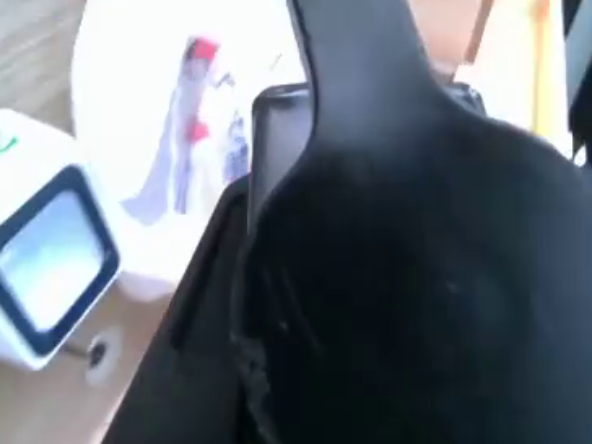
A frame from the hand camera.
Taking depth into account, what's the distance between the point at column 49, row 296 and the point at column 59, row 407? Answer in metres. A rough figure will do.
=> 0.22
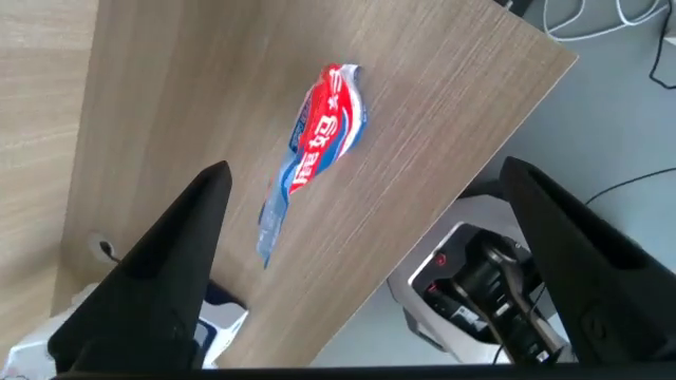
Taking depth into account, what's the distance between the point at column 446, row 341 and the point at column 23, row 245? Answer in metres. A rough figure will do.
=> 1.10
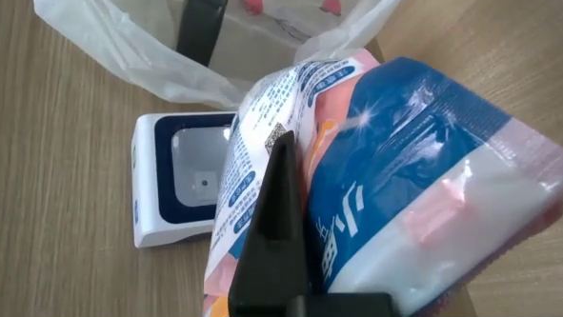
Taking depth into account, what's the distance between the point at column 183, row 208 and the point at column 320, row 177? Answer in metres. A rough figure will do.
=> 0.16
